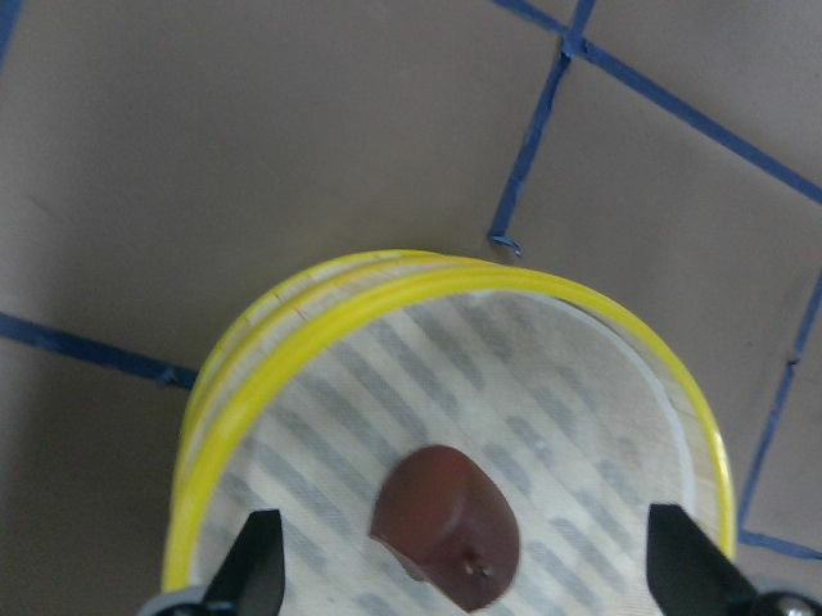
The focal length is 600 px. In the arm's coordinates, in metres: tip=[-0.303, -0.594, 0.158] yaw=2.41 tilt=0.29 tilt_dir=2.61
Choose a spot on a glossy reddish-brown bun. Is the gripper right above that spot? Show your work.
Glossy reddish-brown bun: pixel (443, 519)
Spot straight below the gripper: (392, 446)
Offset right in the image ≈ 0.013 m
Offset up in the image ≈ -0.022 m
Image right, in the arm's axes = (cos(yaw), sin(yaw)) = (cos(2.41), sin(2.41)) = (-0.744, 0.668)
Image up, in the arm's axes = (-sin(yaw), cos(yaw)) = (-0.668, -0.744)
Move = offset right × image right + offset up × image up = 0.013 × (-0.744, 0.668) + (-0.022) × (-0.668, -0.744) = (0.005, 0.025) m
Goal = tip + move = (-0.303, -0.594) + (0.005, 0.025) = (-0.298, -0.569) m
Length of the move = √(0.005² + 0.025²) = 0.025 m
Lined up (within 0.02 m)? 0.025 ≥ 0.02, so no
